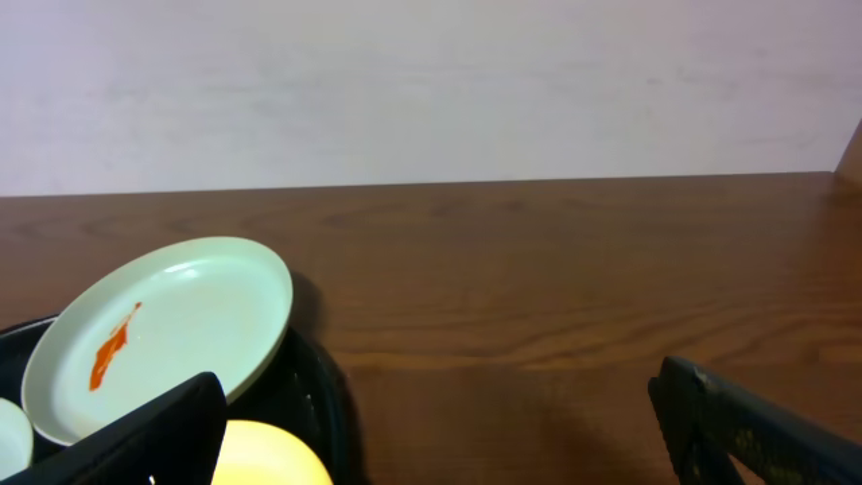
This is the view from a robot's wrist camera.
Q: How far are the fingers' ends from the round tray seen at (x=294, y=398) (millimeters)? No need to be exact. Just the number.
A: 230
